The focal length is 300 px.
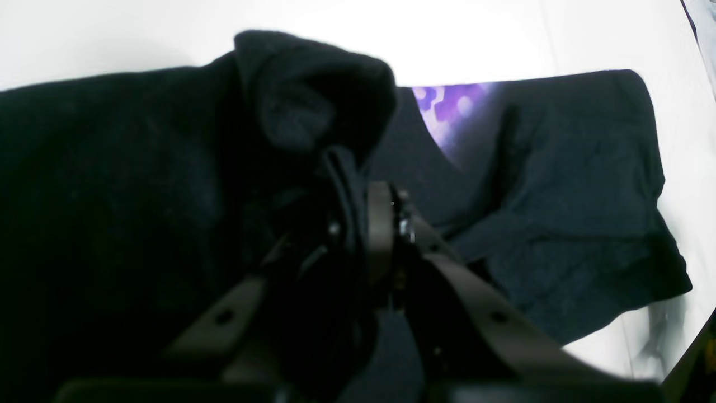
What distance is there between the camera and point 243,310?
64 mm

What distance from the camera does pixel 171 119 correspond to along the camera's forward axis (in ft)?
0.386

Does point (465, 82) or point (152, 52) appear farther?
point (465, 82)

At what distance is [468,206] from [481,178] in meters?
0.020

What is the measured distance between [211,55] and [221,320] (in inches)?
5.24

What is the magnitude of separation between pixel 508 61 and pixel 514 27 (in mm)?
32

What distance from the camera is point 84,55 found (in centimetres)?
12.3

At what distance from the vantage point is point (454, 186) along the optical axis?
173 mm

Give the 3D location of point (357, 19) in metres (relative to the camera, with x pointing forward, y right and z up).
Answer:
(0.180, -0.004, 0.110)

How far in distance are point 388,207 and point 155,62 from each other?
0.124 meters

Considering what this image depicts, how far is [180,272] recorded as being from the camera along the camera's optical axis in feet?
0.384

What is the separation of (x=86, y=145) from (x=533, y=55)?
0.282 m

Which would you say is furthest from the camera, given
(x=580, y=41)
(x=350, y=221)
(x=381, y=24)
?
(x=580, y=41)

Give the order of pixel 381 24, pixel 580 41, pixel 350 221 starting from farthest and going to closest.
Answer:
pixel 580 41
pixel 381 24
pixel 350 221

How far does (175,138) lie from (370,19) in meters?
0.133

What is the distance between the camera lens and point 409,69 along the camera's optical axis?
190mm

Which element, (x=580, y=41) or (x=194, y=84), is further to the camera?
(x=580, y=41)

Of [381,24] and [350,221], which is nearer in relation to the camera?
[350,221]

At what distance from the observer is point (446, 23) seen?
20.6 cm

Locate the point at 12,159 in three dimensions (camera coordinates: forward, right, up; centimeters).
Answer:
(10.3, -12.2, 1.6)

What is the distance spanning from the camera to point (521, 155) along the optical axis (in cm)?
18.9

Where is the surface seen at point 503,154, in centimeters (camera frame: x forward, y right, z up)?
(18.9, 8.7, 3.1)

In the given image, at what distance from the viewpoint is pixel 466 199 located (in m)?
0.175
